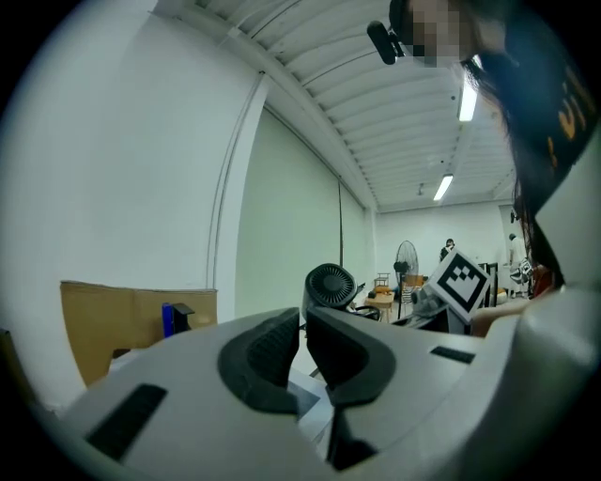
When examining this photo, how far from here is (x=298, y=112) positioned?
1190 millimetres

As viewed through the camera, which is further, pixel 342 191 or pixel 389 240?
pixel 389 240

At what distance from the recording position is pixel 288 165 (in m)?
1.250

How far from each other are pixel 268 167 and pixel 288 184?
0.829 ft

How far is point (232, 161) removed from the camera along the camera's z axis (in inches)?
23.98

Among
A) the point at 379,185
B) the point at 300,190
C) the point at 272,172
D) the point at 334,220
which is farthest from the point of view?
the point at 379,185

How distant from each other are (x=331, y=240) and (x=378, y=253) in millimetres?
2648

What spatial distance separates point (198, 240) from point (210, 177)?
29.3cm

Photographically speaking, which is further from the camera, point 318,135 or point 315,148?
point 315,148

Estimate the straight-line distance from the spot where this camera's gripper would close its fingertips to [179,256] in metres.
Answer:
0.567

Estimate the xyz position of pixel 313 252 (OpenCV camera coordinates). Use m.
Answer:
(0.120, 0.135, 1.451)

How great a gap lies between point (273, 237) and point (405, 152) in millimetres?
2513

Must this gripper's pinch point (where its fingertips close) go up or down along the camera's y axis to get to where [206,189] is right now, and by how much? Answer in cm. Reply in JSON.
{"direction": "up", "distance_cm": 27.2}

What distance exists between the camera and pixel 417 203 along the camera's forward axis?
3332mm

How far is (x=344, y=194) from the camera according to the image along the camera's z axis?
7.938 ft

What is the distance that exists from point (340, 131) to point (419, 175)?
6.589 ft

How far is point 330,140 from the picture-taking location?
1584 mm

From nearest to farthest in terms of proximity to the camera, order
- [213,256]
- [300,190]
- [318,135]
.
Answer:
[213,256], [300,190], [318,135]

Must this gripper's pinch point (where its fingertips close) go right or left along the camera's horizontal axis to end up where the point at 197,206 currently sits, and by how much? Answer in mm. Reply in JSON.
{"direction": "left", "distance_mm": 437}

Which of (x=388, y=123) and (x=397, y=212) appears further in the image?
(x=397, y=212)

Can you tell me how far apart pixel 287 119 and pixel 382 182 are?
246.1 cm

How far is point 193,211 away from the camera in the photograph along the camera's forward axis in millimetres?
489

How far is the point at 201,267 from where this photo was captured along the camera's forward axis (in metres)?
0.499

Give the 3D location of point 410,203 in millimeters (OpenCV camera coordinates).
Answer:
(3145, -1033, 3429)

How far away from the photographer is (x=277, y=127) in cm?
115.5

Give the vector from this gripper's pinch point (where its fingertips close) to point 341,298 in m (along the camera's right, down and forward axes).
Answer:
(0.044, 0.024, 0.064)

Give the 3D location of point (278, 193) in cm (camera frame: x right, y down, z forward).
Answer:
(-18.8, -36.9, 111.5)
